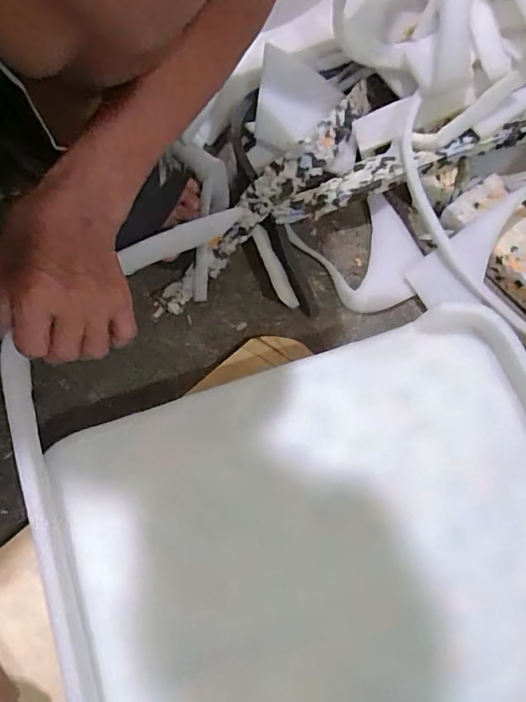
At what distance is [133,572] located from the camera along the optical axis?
0.366 meters

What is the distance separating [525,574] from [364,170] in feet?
1.466

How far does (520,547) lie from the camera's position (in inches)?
13.47

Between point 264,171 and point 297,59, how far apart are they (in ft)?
0.443

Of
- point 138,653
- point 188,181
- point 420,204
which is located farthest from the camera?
point 188,181

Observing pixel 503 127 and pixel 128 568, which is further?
pixel 503 127

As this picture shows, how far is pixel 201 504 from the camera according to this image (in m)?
0.394

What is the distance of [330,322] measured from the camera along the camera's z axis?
0.522 meters

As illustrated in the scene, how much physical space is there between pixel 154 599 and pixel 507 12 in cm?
66.2

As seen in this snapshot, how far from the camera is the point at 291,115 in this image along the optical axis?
1.851 feet

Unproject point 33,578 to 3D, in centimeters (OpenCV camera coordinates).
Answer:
(-20.9, 21.2, 41.1)

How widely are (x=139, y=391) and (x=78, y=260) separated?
7.15 inches

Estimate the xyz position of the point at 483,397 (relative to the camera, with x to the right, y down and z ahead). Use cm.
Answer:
(20.4, 4.4, 40.1)

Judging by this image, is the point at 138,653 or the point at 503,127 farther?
the point at 503,127

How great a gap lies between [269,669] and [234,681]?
29 millimetres

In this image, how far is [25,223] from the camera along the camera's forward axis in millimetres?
355

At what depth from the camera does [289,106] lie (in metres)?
0.564

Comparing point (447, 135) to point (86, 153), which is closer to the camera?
point (86, 153)

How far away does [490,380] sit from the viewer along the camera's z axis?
40.8 centimetres

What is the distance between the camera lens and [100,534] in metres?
0.375

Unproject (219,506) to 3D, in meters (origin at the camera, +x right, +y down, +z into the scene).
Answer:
(-0.037, 0.141, 0.393)

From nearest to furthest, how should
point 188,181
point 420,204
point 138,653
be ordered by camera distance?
point 138,653, point 420,204, point 188,181

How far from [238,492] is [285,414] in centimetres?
8.3
